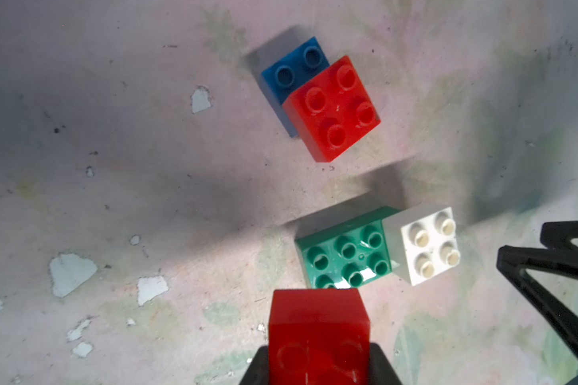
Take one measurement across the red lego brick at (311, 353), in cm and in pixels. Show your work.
True span ~ 3.0 cm
Edge pixels: (269, 353), (369, 353)
Span in pixels = 369 - 269 = 100 px
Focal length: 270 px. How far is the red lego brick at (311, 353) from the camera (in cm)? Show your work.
Depth = focal length * true span / span in pixels = 270 * 3.0 / 100 = 8.1 cm
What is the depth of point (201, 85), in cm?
13.2
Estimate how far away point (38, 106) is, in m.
0.115
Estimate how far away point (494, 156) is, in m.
0.188
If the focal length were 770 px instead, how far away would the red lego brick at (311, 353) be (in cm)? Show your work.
Depth = focal length * true span / span in pixels = 770 * 3.0 / 100 = 23.1 cm
